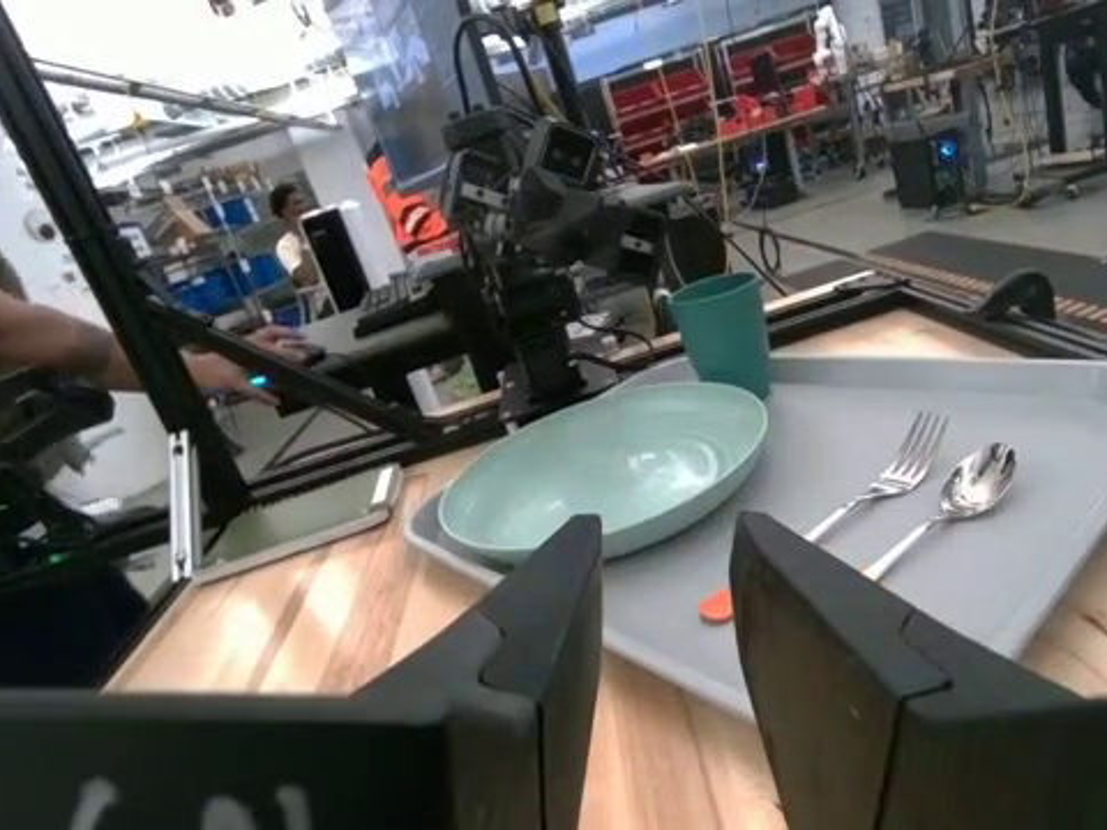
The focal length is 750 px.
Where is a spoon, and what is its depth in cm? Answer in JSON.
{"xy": [981, 483], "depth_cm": 43.0}
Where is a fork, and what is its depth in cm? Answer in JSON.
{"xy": [902, 476], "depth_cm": 46.2}
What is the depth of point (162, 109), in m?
3.190
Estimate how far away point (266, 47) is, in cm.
344.9
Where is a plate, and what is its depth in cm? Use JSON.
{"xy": [642, 457], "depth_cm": 60.5}
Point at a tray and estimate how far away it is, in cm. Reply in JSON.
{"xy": [1087, 416], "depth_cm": 45.8}
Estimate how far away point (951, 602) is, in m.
0.351
